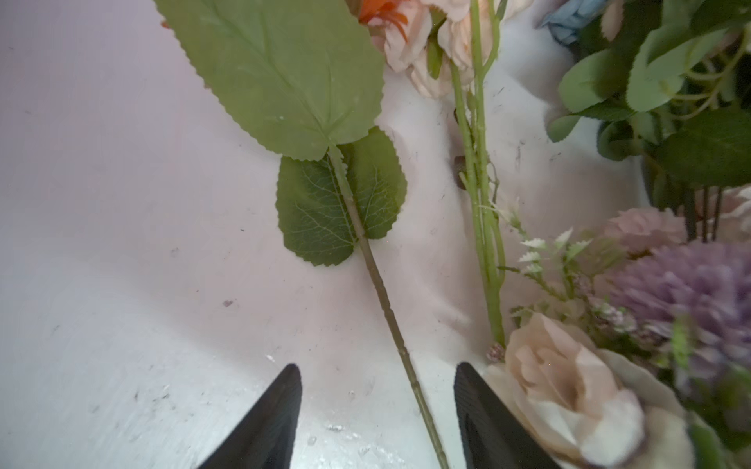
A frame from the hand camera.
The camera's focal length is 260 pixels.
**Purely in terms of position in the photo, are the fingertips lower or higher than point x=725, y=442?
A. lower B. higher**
B

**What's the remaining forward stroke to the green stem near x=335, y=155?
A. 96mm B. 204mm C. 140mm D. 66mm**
D

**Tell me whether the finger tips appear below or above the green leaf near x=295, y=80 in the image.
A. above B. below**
B

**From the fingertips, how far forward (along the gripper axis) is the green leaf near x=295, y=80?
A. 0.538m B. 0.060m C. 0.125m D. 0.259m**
B

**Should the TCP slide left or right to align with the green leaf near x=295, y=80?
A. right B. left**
B

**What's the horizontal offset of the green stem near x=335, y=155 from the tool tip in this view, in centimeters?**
Left 1.9cm

